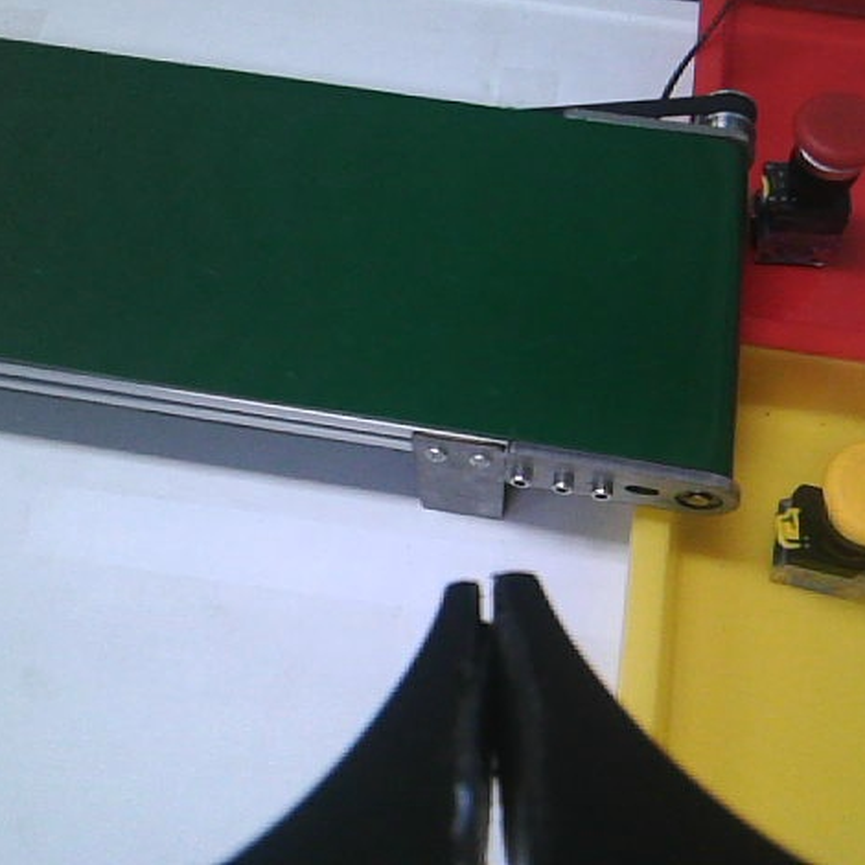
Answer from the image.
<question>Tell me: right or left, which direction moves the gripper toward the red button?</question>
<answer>Right</answer>
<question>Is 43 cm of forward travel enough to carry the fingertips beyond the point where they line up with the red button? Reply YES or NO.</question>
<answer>YES</answer>
